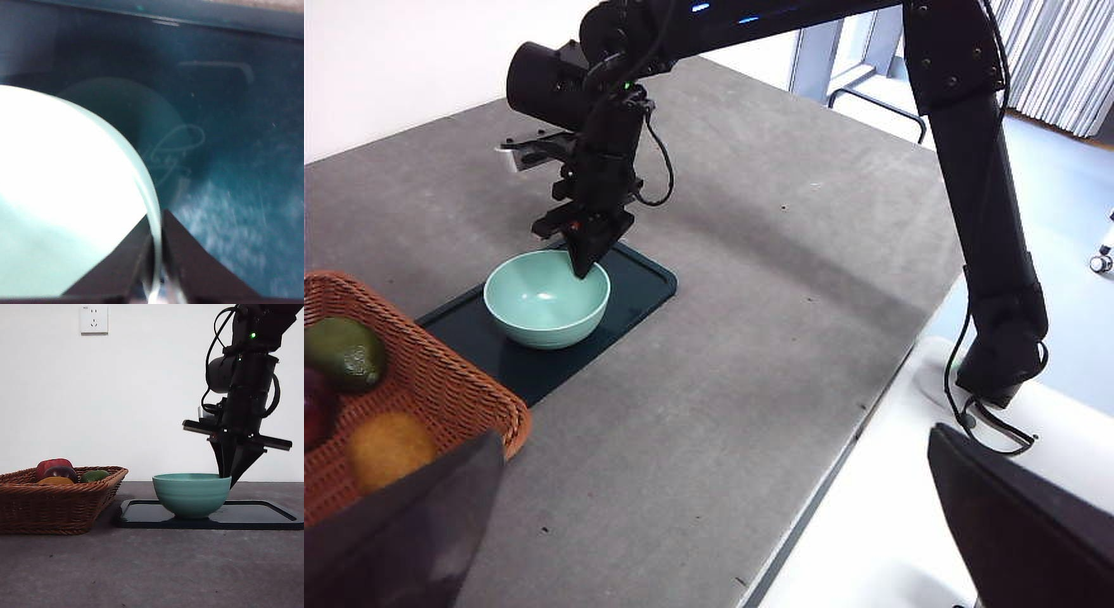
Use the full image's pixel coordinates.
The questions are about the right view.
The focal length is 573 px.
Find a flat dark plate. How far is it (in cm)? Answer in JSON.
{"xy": [636, 282], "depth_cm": 68.1}
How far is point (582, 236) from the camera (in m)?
0.577
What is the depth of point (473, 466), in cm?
10.8
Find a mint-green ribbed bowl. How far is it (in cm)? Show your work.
Pixel: (547, 298)
Edges: (489, 275), (600, 321)
Apparent size = sqrt((600 - 489)^2 + (321 - 275)^2) = 120 px
Physical size: about 12.1 cm
Distance from the camera = focal length * physical size / apparent size = 573 * 12.1 / 120 = 57.8 cm
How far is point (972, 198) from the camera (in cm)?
51.0
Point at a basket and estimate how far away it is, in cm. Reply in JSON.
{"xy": [432, 367], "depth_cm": 49.7}
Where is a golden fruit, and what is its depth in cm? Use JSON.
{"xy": [387, 449], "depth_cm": 42.9}
